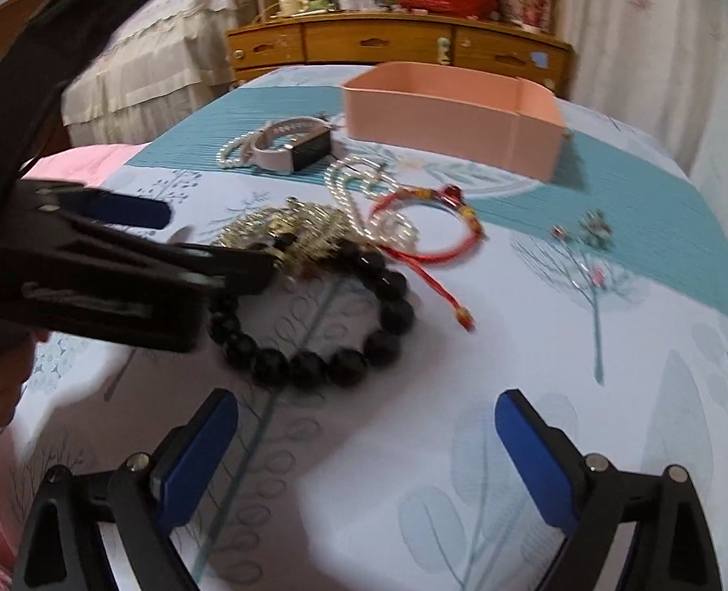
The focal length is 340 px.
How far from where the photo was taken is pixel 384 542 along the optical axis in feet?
0.29

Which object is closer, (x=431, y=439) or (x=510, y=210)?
(x=431, y=439)

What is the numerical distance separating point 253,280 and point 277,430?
0.06m

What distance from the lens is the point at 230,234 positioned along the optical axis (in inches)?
6.93

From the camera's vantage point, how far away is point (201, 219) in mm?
202

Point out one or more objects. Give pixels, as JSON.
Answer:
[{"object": "black bead bracelet", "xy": [322, 314]}]

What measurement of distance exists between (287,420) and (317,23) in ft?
3.80

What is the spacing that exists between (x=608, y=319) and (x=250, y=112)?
15.55 inches

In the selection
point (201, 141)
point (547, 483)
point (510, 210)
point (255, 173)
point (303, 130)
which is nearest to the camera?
point (547, 483)

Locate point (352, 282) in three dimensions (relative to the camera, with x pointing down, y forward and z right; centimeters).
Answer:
(-0.6, 16.0, -0.6)

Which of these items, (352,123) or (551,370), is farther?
(352,123)

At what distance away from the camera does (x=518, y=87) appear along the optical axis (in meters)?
0.26

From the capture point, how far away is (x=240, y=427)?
0.381ft

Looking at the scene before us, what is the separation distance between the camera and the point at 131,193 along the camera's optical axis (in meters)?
0.24

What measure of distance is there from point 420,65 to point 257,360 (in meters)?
0.33

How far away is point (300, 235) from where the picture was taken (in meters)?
0.16

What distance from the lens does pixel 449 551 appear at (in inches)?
3.34

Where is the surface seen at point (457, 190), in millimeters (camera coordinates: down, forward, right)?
(-63, 189, 56)
